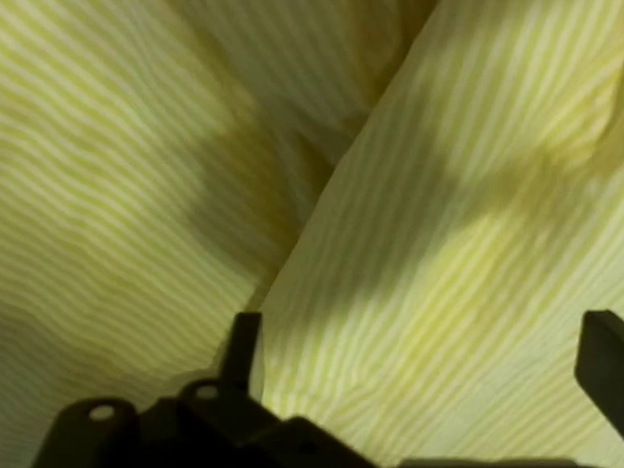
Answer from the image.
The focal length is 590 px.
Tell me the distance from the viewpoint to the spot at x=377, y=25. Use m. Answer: The camera is 0.257 m from the spot at x=377, y=25.
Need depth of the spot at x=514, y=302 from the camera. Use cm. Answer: That's 28.7 cm.
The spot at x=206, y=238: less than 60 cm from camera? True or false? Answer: True
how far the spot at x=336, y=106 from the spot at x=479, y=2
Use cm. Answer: Roughly 7.7 cm in a straight line.
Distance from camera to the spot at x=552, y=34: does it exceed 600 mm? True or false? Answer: False
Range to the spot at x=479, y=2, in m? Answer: The camera is 0.232 m from the spot at x=479, y=2.
